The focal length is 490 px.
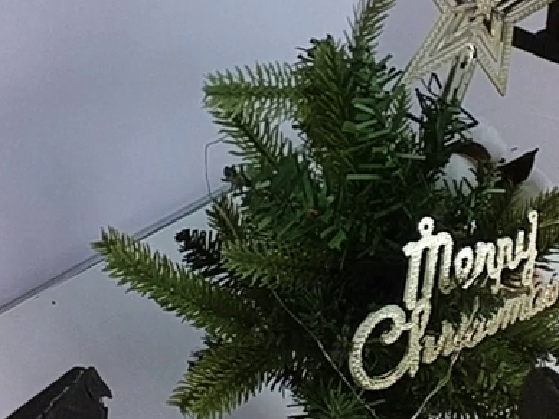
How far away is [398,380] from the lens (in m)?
0.188

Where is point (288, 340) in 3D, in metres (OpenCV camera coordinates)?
(0.003, 0.052, 0.192)

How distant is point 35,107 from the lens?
454 millimetres

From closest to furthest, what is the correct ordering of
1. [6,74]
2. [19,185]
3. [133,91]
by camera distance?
[6,74] → [19,185] → [133,91]

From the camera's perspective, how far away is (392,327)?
170mm

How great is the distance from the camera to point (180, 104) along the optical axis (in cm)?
62.2

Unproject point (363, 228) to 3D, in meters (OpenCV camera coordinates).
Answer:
(0.033, 0.008, 0.194)

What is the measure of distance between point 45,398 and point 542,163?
32.67 inches

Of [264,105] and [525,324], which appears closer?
[264,105]

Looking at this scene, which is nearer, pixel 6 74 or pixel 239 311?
pixel 239 311

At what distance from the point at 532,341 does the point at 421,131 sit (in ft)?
0.387

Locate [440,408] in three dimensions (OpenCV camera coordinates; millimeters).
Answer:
(71, 92, 204)

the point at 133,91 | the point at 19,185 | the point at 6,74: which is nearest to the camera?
the point at 6,74

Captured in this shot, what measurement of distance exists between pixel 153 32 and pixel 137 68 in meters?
0.045

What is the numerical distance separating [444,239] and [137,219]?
0.550 m

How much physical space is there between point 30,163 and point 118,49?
6.17 inches

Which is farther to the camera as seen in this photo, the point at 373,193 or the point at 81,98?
the point at 81,98

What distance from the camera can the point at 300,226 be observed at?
0.181 m

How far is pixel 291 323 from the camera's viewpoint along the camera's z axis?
0.191m

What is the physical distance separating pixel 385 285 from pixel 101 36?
42.2cm

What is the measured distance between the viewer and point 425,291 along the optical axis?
0.175 metres

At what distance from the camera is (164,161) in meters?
0.650

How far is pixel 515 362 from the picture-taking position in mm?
207
